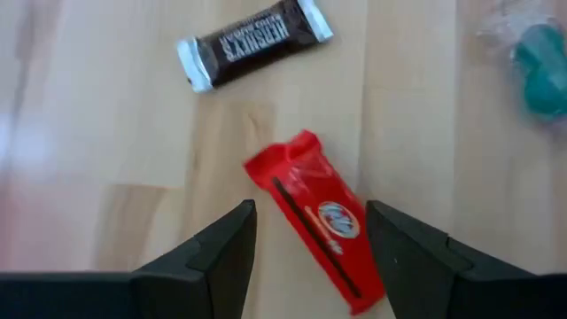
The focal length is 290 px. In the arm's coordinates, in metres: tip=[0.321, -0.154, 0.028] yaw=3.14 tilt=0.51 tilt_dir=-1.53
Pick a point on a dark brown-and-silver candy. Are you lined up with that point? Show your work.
Dark brown-and-silver candy: pixel (252, 40)
Where the gripper would land: (309, 211)
Offset right in the picture ~ -0.027 m
Offset up in the picture ~ 0.087 m
Picture right, in the arm's axes = (cos(yaw), sin(yaw)) = (cos(3.14), sin(3.14)) = (-1.000, 0.002)
Picture up, in the arm's axes = (-sin(yaw), cos(yaw)) = (-0.002, -1.000)
Move = offset right * picture right + offset up * picture up = -0.027 * (-1.000, 0.002) + 0.087 * (-0.002, -1.000) = (0.027, -0.087) m
New position = tip + move = (0.321, -0.154) + (0.027, -0.087) = (0.348, -0.241) m
Length of the move = sqrt(0.027**2 + (-0.087)**2) = 0.091 m
Lined up (within 0.02 m)? 0.091 >= 0.02, so no
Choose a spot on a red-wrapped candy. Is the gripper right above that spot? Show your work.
Red-wrapped candy: pixel (319, 213)
Where the gripper would land: (309, 211)
Offset right in the picture ~ 0.004 m
Offset up in the picture ~ 0.000 m
Picture right, in the arm's axes = (cos(yaw), sin(yaw)) = (cos(3.14), sin(3.14)) = (-1.000, 0.002)
Picture up, in the arm's axes = (-sin(yaw), cos(yaw)) = (-0.002, -1.000)
Move = offset right * picture right + offset up * picture up = 0.004 * (-1.000, 0.002) + 0.000 * (-0.002, -1.000) = (-0.004, 0.000) m
New position = tip + move = (0.321, -0.154) + (-0.004, 0.000) = (0.317, -0.154) m
Length of the move = sqrt((-0.004)**2 + 0.000**2) = 0.004 m
Lined up (within 0.02 m)? 0.004 < 0.02, so yes
